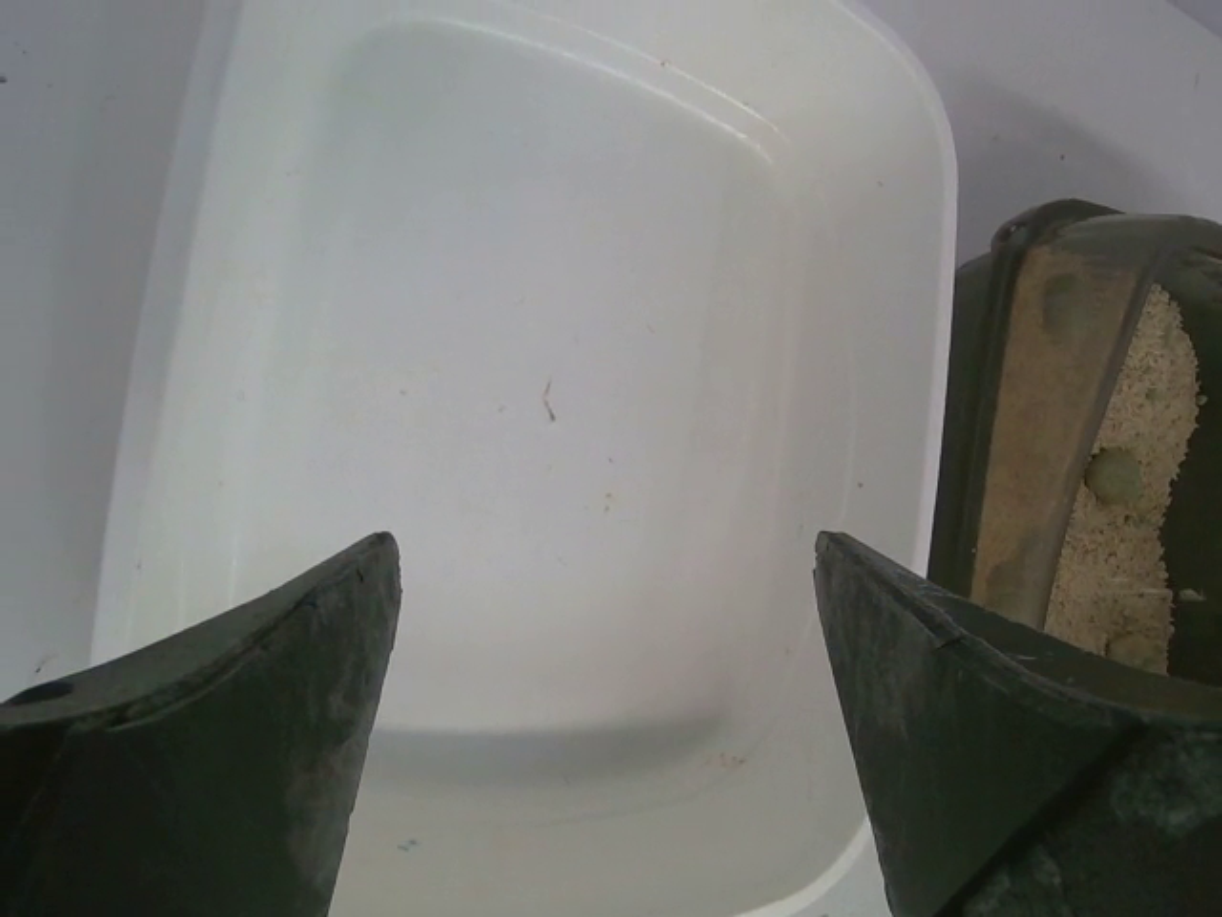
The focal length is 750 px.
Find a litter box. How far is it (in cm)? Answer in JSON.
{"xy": [562, 295], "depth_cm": 31.5}
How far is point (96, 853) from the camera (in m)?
0.064
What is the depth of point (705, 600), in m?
0.342
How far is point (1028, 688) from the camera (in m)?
0.074
